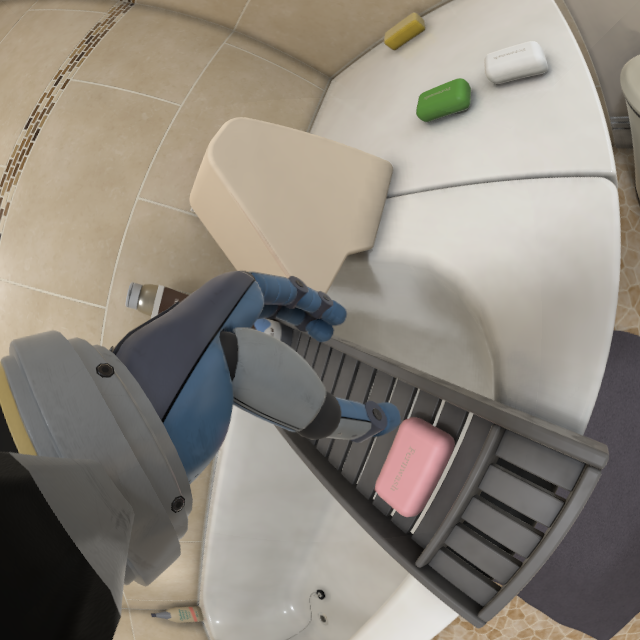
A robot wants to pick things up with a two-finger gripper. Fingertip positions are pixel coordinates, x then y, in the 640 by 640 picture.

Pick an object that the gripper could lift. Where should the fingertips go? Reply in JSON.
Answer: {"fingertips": [[487, 82], [553, 67]]}

